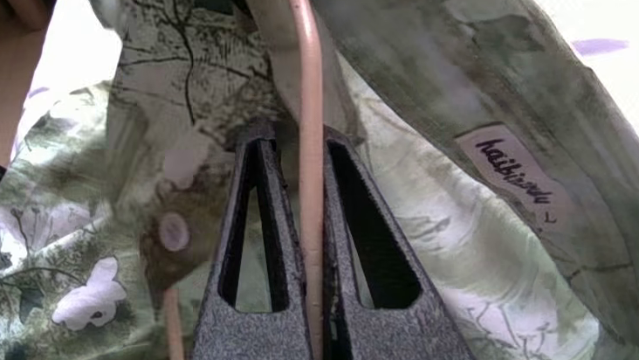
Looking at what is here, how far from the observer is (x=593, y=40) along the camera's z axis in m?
0.450

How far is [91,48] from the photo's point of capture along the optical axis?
1.615 feet

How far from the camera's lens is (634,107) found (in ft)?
1.344

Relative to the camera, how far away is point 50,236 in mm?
383

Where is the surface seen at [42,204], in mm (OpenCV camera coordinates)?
(-204, 18, 389)

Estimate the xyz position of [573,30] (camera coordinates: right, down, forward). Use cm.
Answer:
(19.6, -11.7, 45.8)

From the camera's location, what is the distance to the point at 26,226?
1.268ft

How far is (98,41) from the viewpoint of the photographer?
1.623 feet

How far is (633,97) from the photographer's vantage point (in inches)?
16.30

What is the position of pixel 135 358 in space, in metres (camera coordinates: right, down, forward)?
(-0.107, 0.104, 0.318)

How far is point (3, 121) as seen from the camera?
1.329 meters

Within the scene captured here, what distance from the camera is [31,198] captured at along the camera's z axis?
39.2 centimetres
